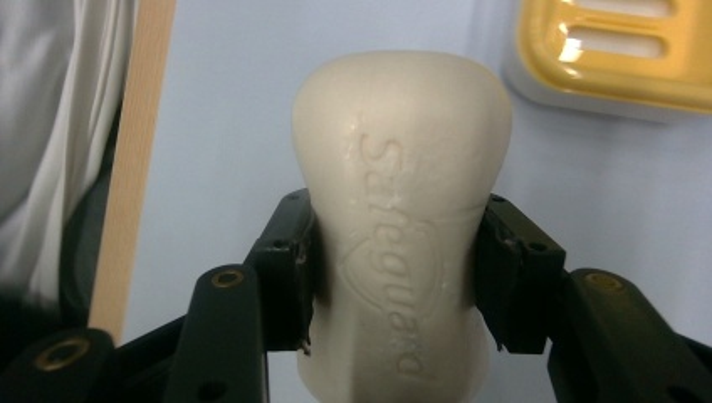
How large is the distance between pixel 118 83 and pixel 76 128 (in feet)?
0.120

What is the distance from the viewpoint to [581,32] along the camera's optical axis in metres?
0.149

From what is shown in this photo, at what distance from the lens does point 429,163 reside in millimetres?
65

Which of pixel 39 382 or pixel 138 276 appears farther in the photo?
pixel 138 276

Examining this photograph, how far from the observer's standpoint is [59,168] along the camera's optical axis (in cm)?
21.3

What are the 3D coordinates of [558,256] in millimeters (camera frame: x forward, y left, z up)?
(66, -37, -10)

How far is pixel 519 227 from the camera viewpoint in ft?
0.245

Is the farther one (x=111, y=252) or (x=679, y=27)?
(x=111, y=252)

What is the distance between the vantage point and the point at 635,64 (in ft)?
0.499

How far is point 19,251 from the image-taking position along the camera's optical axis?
21.5 cm

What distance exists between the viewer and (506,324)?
70mm

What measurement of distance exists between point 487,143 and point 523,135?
117 millimetres

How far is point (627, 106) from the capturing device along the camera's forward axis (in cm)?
14.1

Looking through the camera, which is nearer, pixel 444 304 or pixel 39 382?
pixel 39 382

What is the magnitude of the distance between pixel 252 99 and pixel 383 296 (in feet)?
0.458

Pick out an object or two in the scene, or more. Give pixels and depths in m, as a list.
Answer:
- soap bar [403, 227]: 0.067 m
- dish [613, 57]: 0.146 m

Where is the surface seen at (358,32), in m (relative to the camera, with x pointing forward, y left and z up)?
(0.174, -0.002, 0.081)
